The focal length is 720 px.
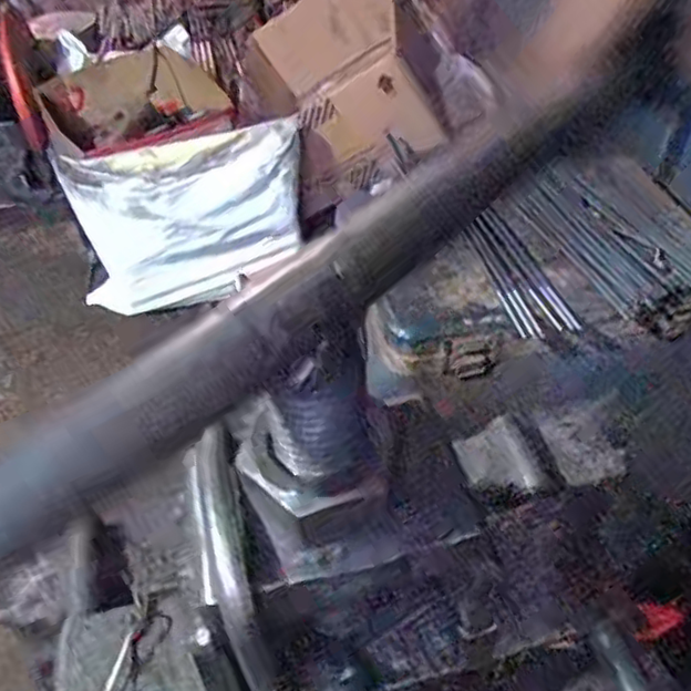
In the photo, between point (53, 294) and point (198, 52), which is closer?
point (53, 294)

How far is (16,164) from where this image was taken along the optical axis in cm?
177.8

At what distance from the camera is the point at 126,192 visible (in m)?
1.241

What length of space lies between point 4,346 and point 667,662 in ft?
4.285

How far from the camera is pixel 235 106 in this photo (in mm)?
1504

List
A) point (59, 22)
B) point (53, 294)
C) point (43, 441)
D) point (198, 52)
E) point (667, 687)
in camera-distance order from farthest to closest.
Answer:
point (59, 22) → point (198, 52) → point (53, 294) → point (667, 687) → point (43, 441)

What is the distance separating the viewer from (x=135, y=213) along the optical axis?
1259mm

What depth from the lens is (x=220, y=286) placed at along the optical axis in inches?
55.78

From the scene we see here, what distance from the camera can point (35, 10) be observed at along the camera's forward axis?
7.378 feet

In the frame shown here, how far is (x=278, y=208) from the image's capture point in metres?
1.347

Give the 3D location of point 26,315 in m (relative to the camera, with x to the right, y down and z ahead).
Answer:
(-0.645, -0.061, 1.461)

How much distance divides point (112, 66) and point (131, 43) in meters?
0.791

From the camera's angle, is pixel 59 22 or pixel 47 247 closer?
pixel 47 247

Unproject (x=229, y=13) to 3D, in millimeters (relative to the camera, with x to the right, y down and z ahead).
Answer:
(-350, -1002, 2188)

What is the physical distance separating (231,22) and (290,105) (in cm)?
59.8

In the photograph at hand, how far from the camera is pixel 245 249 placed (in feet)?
4.475

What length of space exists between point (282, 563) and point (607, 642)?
0.701 ft

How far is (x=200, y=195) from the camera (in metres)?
1.243

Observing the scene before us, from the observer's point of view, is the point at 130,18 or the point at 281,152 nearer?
the point at 281,152

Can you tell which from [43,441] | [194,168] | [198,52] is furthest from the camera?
[198,52]

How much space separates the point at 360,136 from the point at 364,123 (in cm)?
2.8

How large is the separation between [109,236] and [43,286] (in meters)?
0.259

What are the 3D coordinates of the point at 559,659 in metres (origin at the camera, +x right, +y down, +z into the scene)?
(0.099, 0.145, 0.335)
